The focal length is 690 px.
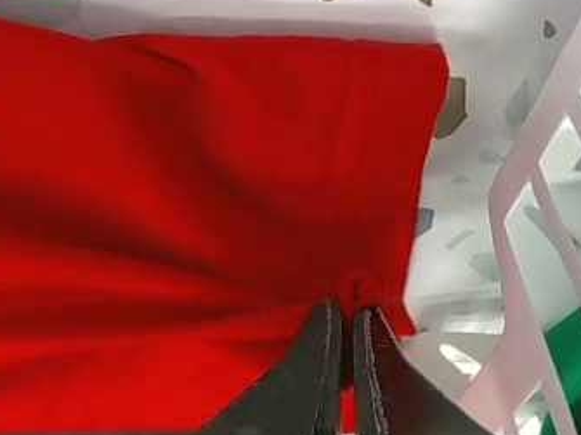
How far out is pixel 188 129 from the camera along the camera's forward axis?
17.4 cm

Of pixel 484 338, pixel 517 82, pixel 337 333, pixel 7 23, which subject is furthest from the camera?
pixel 484 338

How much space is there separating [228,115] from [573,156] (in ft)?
0.293

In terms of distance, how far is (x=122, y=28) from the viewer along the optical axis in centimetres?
16.0

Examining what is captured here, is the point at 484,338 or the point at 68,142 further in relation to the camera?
the point at 484,338

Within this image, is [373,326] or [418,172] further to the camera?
[418,172]

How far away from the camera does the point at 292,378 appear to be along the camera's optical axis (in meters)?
0.098

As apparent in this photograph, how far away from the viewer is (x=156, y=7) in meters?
0.157

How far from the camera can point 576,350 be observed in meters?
0.160

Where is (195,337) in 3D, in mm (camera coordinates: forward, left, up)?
(213, 29, -37)

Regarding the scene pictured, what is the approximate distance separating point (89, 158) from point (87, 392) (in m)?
0.104

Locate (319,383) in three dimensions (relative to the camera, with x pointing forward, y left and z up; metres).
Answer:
(0.096, -0.004, -0.024)

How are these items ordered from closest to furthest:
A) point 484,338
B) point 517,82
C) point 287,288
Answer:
1. point 517,82
2. point 287,288
3. point 484,338

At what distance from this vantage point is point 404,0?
159 mm

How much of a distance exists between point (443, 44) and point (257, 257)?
3.05 inches

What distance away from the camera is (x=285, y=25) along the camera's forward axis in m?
0.161

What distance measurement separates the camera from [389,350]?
110 millimetres

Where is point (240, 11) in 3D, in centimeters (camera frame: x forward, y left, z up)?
(15.9, 1.1, 4.7)

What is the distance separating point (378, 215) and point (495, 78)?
0.159 ft

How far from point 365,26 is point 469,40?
0.027 m

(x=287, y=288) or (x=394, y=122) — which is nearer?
(x=394, y=122)

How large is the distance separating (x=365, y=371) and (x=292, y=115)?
85 mm

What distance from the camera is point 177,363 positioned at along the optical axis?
0.228 metres
